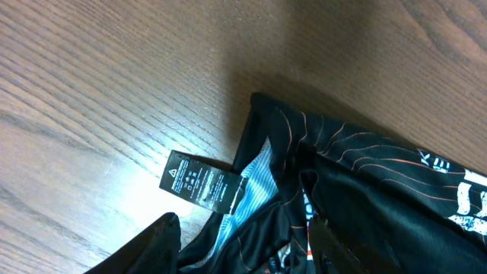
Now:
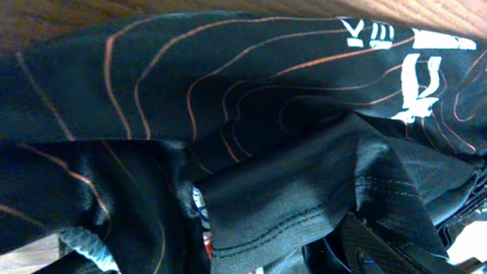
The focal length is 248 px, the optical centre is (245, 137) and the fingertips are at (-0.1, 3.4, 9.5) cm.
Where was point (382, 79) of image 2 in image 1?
[441, 189]
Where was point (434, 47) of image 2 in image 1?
[482, 184]
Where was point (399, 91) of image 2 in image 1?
[455, 201]
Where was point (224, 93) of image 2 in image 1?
[356, 159]
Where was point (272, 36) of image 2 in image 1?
[384, 144]
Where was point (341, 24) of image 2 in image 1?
[417, 151]
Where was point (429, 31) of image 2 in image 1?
[478, 174]
